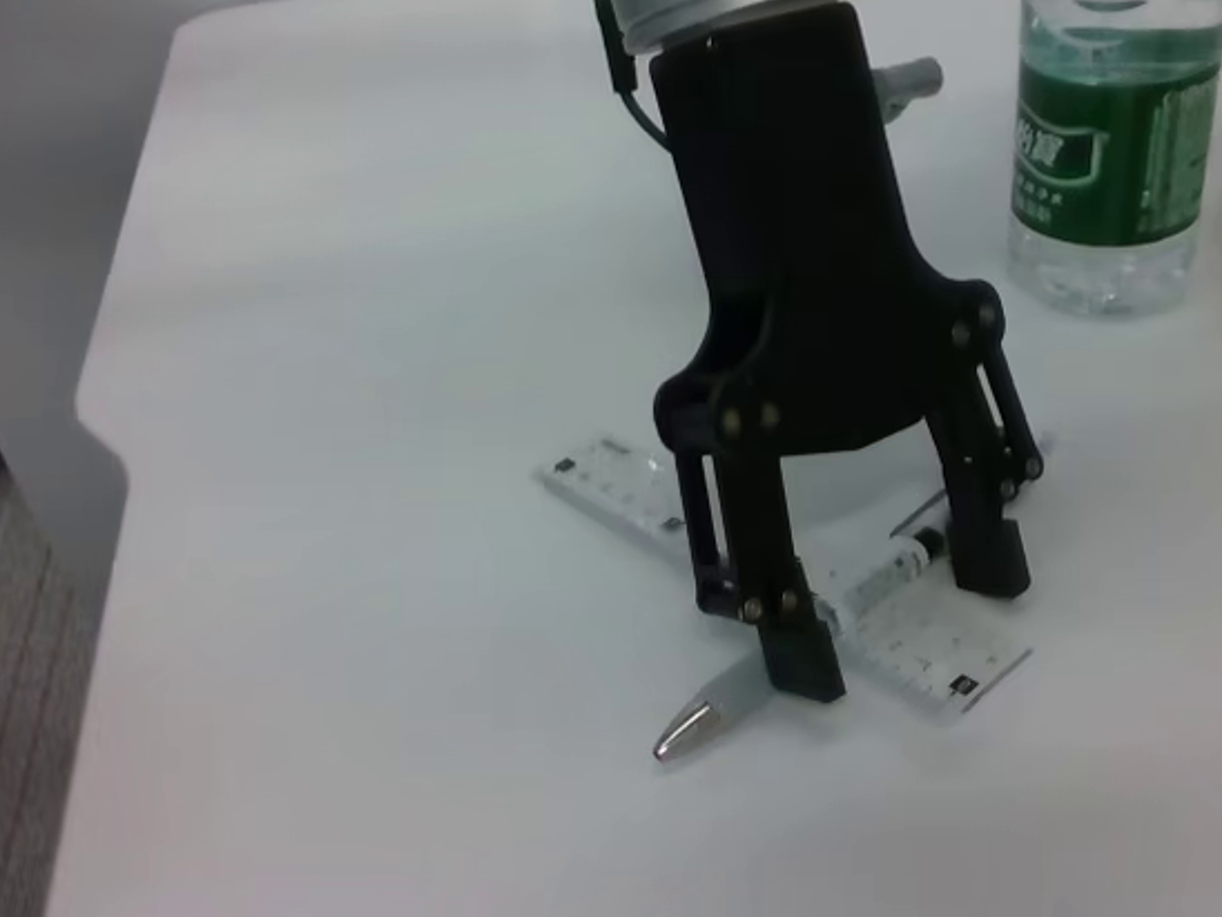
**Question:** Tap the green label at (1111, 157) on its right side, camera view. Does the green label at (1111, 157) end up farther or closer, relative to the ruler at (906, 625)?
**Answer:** closer

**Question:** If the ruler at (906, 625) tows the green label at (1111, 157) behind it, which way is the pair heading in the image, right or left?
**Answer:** left

